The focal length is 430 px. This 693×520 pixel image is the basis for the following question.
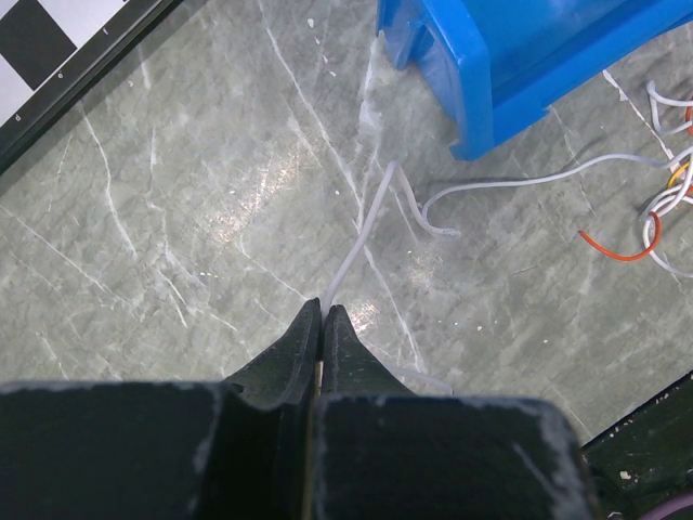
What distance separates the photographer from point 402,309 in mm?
274

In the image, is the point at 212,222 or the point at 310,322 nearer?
the point at 310,322

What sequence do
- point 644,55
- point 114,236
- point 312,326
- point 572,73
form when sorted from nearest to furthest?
point 312,326 → point 572,73 → point 644,55 → point 114,236

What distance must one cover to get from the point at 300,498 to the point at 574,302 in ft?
0.806

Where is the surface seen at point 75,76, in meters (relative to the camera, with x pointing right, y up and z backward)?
(-0.147, 0.102, -0.229)

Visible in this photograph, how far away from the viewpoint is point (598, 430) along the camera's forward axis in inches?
11.39

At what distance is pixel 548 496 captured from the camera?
2.9cm

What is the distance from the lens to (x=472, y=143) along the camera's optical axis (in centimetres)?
18.2

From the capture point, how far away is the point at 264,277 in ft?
0.895

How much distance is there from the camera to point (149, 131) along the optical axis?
0.254 meters

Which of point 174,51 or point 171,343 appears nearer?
point 174,51

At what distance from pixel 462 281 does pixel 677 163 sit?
0.141 metres

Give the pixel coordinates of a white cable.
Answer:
(368,222)

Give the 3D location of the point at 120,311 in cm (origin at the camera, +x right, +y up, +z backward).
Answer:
(-15.1, -3.3, -28.3)

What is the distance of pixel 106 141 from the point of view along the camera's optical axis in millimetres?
256

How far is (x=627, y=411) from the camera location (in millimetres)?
285

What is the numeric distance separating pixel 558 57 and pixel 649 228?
12.3cm

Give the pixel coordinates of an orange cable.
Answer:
(626, 258)

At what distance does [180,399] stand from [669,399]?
34.7cm
